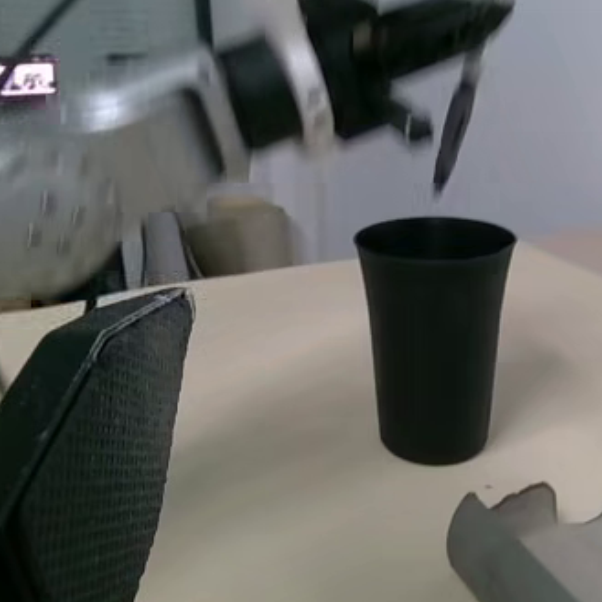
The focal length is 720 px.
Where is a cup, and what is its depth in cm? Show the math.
Pixel: (441, 357)
Edges: (435, 218), (435, 463)
Span in the image = 463 - 218 = 245 px
Physical span ≈ 13.0 cm
Depth = focal length × physical span / span in the image = 720 × 13.0 / 245 = 38.2 cm
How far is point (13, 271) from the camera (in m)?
0.243
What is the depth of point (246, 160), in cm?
28.9
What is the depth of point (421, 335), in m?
0.340
